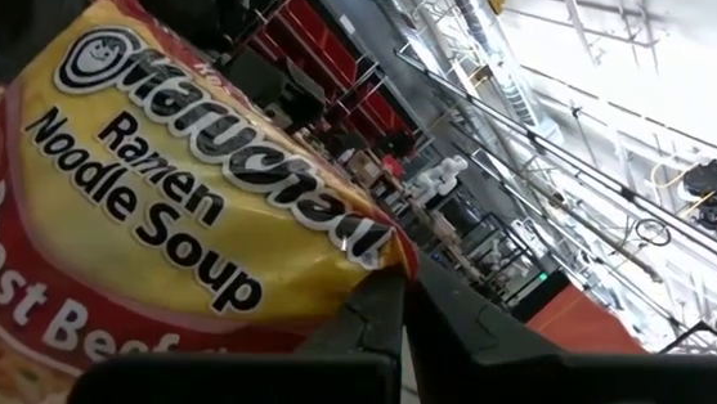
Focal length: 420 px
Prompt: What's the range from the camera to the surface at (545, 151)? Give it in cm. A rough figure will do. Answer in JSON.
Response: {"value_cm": 492}

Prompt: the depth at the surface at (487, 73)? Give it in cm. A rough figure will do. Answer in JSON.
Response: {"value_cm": 483}

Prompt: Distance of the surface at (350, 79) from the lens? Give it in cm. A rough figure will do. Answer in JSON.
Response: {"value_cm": 431}

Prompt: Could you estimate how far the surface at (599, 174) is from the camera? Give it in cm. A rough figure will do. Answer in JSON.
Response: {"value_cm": 457}

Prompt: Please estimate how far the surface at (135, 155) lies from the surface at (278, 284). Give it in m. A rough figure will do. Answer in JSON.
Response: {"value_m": 0.05}

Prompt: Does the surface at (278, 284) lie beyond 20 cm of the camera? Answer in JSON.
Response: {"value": false}

